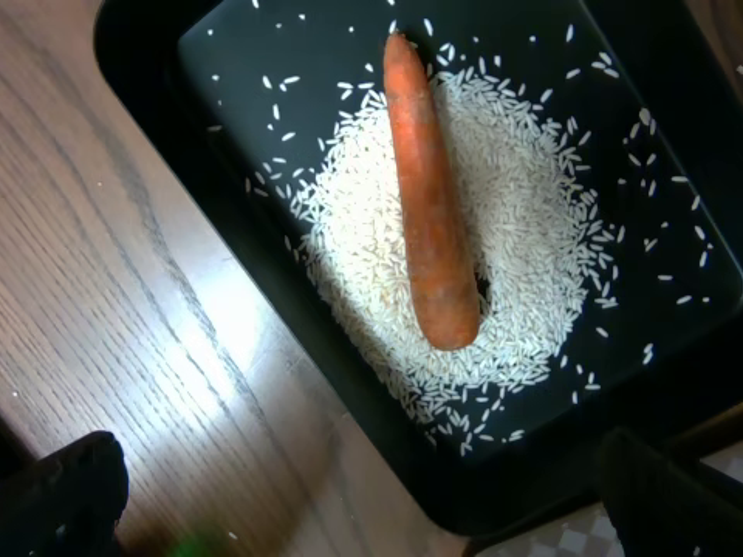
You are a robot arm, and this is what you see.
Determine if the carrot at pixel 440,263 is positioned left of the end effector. no
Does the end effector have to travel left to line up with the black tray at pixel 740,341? no
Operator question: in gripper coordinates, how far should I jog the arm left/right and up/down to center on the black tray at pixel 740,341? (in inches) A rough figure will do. 7 right; 2 down
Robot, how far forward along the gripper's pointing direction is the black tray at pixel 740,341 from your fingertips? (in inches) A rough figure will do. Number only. 5
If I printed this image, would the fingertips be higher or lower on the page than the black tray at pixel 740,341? lower
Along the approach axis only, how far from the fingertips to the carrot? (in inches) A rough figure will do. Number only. 5
